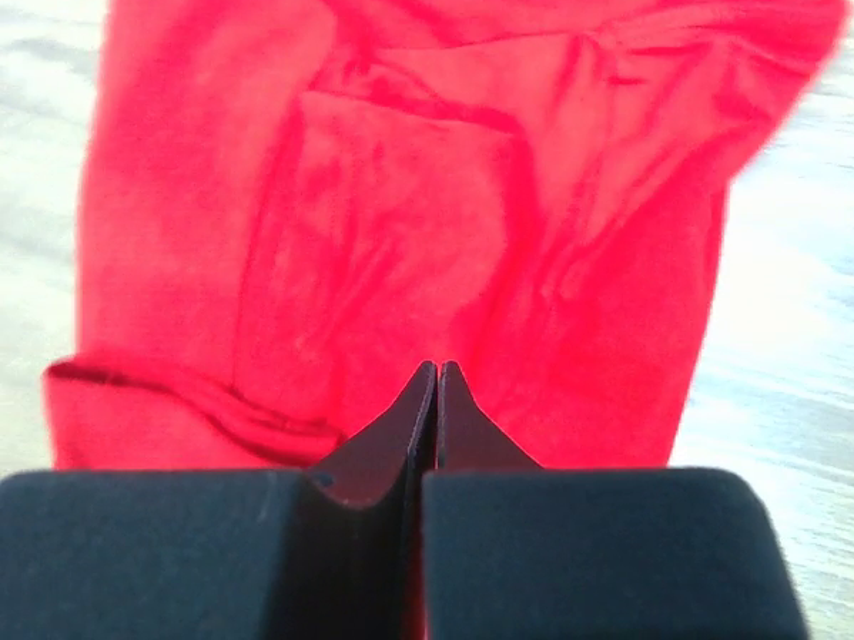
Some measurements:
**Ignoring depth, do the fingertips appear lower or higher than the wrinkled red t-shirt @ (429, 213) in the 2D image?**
Lower.

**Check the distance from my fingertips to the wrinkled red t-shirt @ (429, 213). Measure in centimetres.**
9.2 centimetres.

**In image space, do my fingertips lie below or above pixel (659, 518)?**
Above.

